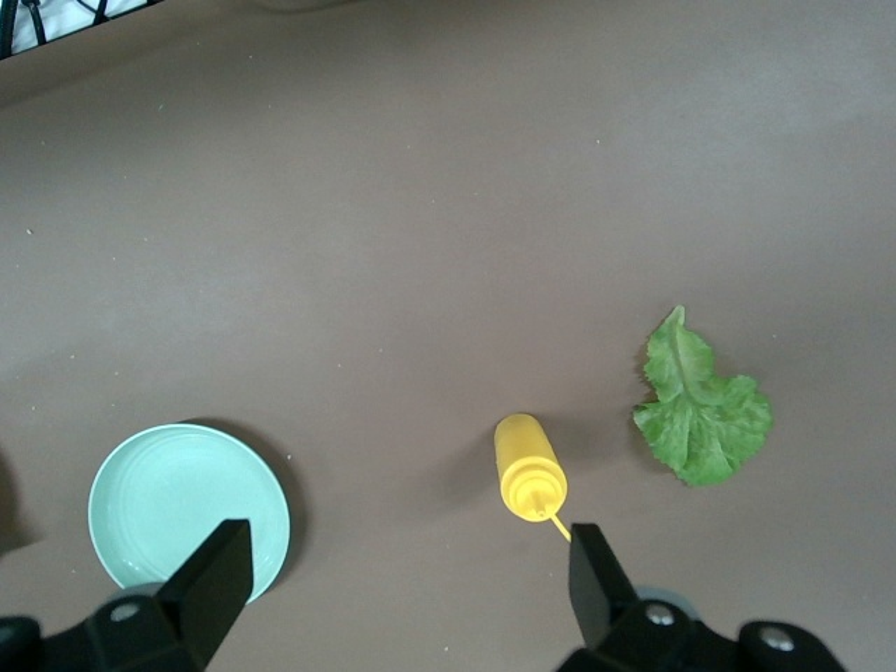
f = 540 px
The Euclidean distance from the gripper fingertips to the green lettuce leaf is 0.43 metres.
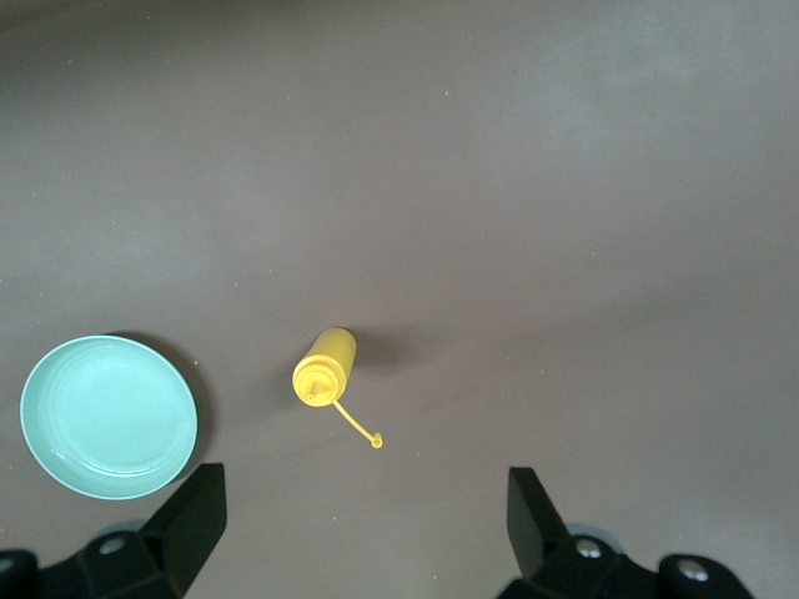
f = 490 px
The Euclidean distance from the gripper fingertips to the yellow squeeze bottle is 0.26 metres.
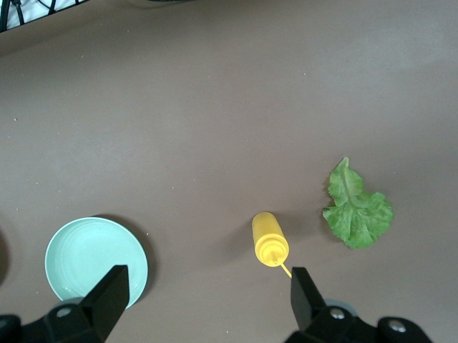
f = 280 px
The Euclidean distance from the gripper fingertips to the yellow squeeze bottle is 0.23 metres.
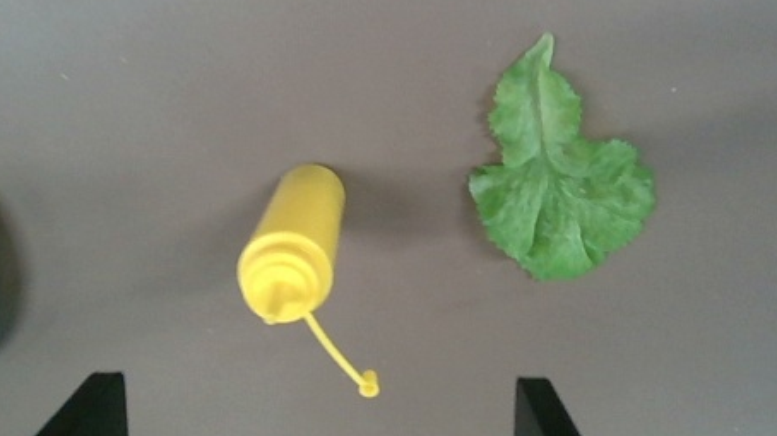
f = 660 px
The Euclidean distance from the gripper fingertips to the yellow squeeze bottle is 0.16 metres.
